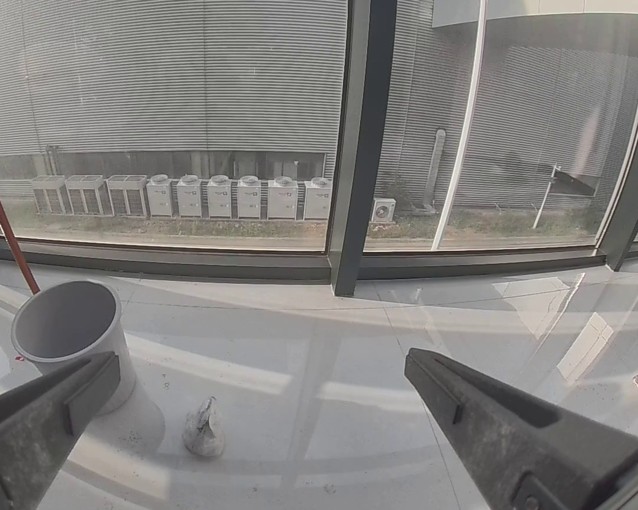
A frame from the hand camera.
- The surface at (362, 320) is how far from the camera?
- Approx. 904 mm.
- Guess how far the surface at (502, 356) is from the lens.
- Approx. 833 mm.
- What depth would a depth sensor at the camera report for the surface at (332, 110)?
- Approx. 819 mm.
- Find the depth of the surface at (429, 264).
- Approx. 1089 mm.
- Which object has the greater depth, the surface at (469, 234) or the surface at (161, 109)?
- The surface at (469, 234).
